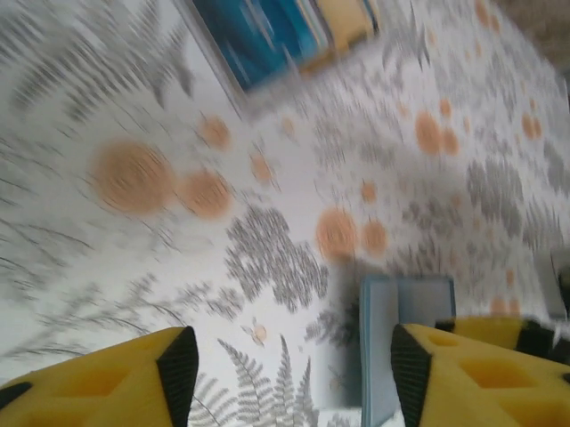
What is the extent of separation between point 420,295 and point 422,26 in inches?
11.48

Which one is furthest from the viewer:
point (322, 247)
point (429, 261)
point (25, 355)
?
point (429, 261)

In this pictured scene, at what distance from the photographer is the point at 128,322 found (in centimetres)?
17.2

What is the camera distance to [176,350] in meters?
0.08

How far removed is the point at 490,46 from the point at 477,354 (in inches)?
21.50

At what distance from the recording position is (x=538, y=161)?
53.1 centimetres

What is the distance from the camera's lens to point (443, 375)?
6.4cm

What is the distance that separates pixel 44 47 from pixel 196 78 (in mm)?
76

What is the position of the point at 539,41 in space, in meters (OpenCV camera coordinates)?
(0.451, -0.311, 0.618)

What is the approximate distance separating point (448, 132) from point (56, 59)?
360mm

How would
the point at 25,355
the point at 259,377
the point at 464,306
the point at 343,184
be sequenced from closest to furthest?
the point at 25,355 → the point at 259,377 → the point at 343,184 → the point at 464,306

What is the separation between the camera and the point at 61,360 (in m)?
0.15

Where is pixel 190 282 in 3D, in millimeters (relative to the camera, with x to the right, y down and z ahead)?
(-54, 38, 192)

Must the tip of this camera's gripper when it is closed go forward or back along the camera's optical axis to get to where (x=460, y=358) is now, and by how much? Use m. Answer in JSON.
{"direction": "back", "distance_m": 0.025}

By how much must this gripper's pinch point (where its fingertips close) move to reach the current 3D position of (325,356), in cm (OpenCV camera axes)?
(2.4, 6.5, 14.7)

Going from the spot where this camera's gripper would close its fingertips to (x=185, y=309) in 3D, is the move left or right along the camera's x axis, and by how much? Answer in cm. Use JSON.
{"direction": "left", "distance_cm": 5.8}

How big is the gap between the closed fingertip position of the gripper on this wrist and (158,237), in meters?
0.12

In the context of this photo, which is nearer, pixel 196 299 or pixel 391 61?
pixel 196 299

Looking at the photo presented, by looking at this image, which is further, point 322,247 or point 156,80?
point 322,247

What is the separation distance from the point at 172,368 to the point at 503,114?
54.4 centimetres

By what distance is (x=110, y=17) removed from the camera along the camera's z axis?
0.19 meters

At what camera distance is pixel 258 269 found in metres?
0.22

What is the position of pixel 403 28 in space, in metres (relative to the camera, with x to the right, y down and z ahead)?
(0.119, -0.191, 0.355)

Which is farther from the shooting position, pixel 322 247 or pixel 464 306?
pixel 464 306

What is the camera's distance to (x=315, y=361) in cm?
23.5

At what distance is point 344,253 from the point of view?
263mm

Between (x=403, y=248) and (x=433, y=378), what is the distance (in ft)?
0.82
